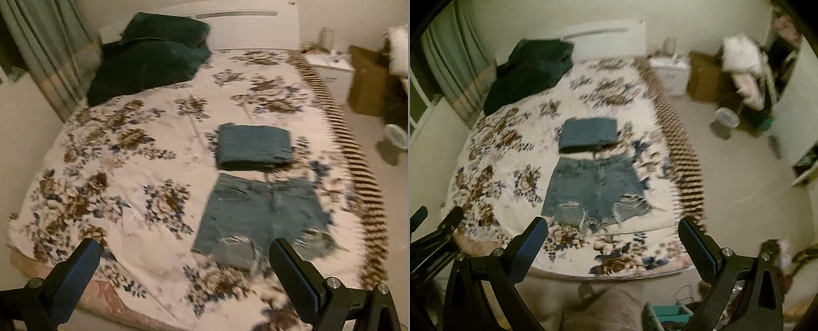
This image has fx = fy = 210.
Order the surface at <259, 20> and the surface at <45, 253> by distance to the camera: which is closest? the surface at <45, 253>
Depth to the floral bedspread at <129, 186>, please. roughly 780 mm
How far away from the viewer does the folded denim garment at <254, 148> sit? roughly 736 mm
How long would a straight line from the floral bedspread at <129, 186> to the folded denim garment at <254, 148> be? roughly 508 mm
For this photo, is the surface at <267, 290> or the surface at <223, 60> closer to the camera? the surface at <267, 290>
